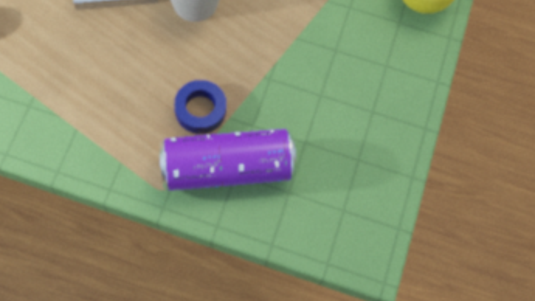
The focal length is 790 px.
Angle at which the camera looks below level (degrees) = 69 degrees
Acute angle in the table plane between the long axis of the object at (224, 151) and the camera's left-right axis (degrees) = 7 degrees
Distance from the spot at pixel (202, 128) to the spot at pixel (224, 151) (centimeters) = 6 centimetres
